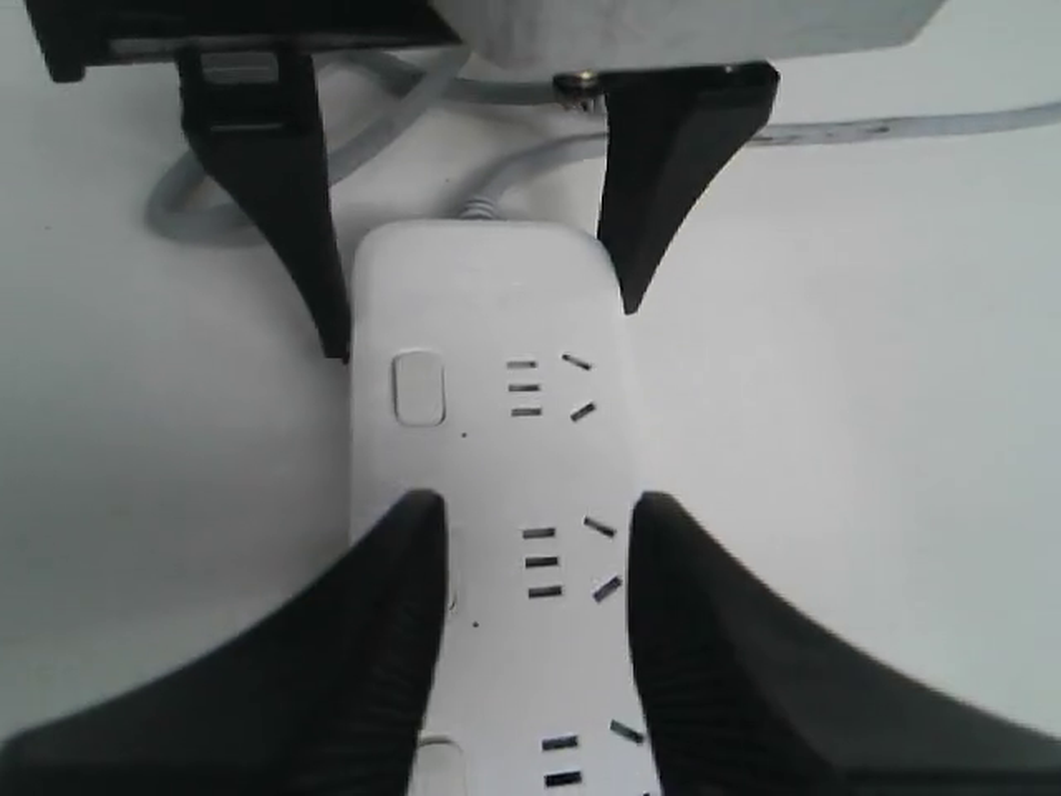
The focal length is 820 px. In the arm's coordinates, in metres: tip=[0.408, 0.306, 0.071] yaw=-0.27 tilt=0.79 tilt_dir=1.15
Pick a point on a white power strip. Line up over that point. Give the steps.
White power strip: at (491, 388)
Where the gripper would land: (492, 629)
Error right in the picture ≈ -0.001 m
Error up in the picture ≈ 0.053 m
Picture right, in the arm's axes = (cos(yaw), sin(yaw)) = (cos(-0.27), sin(-0.27)) = (0.964, -0.267)
Picture up, in the arm's axes = (-sin(yaw), cos(yaw)) = (0.267, 0.964)
Move = error right × picture right + error up × picture up = -0.001 × (0.964, -0.267) + 0.053 × (0.267, 0.964) = (0.013, 0.051) m
Target = tip + move = (0.408, 0.306) + (0.013, 0.051) = (0.421, 0.357) m
Length of the move = √(0.013² + 0.051²) = 0.053 m
Lined up before the move (within 0.02 m)? 0.053 ≥ 0.02, so no
